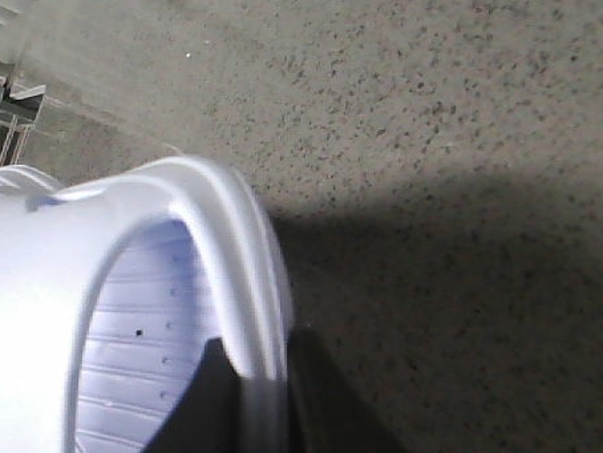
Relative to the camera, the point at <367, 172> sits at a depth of 0.28m.
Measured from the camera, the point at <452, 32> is 0.26m away.
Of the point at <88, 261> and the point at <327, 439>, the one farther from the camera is the point at <88, 261>.
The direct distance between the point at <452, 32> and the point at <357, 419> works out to 0.21m.
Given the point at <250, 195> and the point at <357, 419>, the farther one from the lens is the point at <250, 195>.
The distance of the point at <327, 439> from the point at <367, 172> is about 0.21m.
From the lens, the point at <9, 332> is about 0.13m away.
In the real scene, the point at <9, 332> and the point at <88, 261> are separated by 0.02m, point to point.
